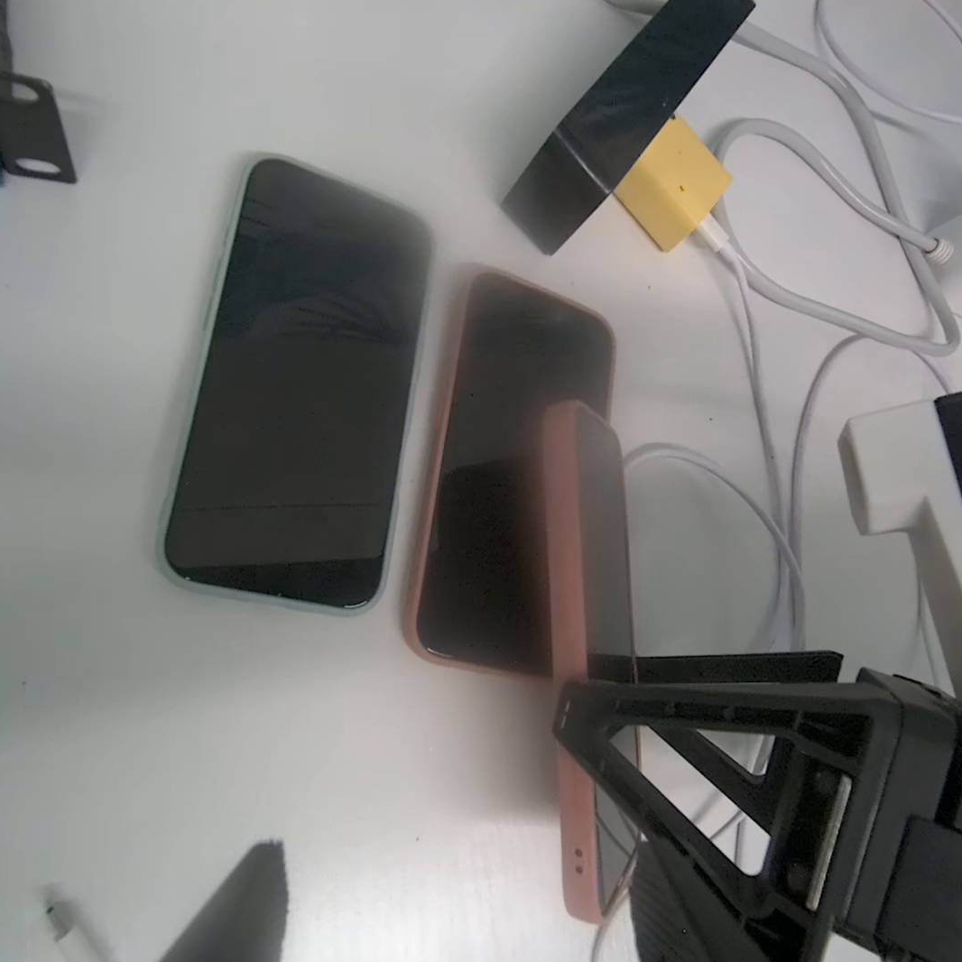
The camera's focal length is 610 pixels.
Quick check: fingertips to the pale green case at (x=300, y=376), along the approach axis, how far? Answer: 14.5 centimeters from the fingertips.
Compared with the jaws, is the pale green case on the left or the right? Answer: Looks like left.
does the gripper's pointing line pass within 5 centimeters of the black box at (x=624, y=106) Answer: No
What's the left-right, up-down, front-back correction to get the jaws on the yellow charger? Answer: 9.9 centimeters to the right, 9.1 centimeters up and 24.6 centimeters forward to get there.
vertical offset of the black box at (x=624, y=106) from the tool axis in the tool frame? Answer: The up/down offset of the black box at (x=624, y=106) from the tool axis, in the gripper's frame, is 11.6 centimeters up.
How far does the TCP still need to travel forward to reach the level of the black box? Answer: About 21.7 centimeters along the axis.
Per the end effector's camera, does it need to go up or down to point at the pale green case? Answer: Up from the camera's view.
